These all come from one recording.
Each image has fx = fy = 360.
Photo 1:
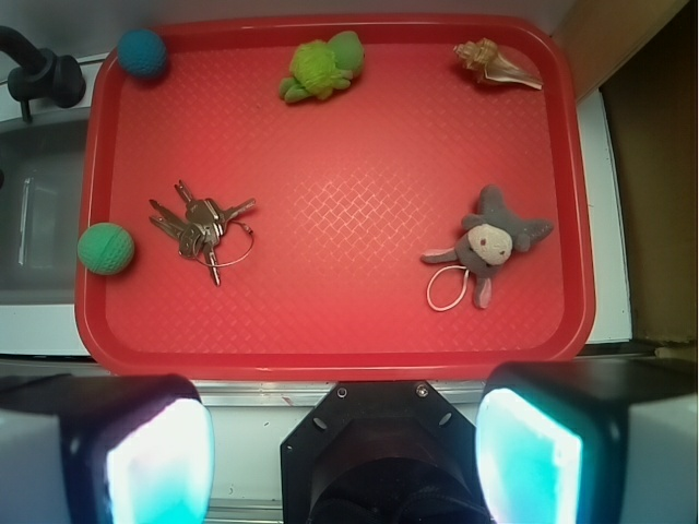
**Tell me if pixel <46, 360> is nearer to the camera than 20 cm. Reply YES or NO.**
NO

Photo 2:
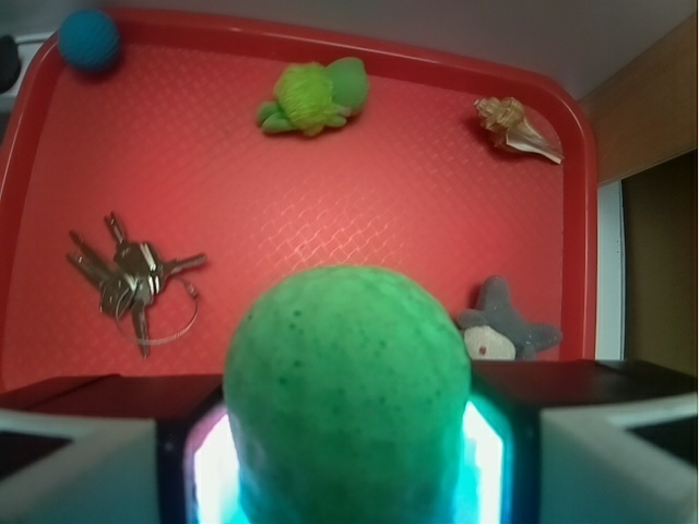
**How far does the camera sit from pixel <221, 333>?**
That's 23.8 cm.

